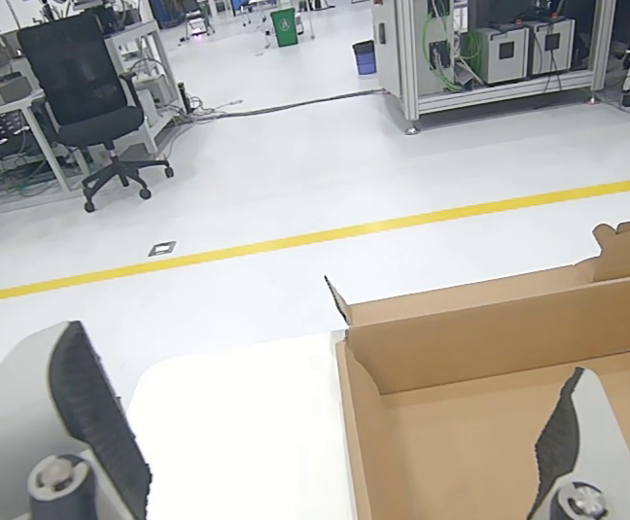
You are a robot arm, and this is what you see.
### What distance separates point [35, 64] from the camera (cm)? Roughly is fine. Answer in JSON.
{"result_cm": 290}

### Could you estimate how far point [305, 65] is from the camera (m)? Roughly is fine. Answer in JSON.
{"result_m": 5.05}

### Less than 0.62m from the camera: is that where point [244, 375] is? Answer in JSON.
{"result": true}

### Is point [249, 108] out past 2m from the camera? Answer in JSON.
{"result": true}

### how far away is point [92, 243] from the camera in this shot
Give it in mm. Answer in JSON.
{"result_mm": 2613}

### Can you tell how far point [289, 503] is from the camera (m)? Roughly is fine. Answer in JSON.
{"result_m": 0.32}

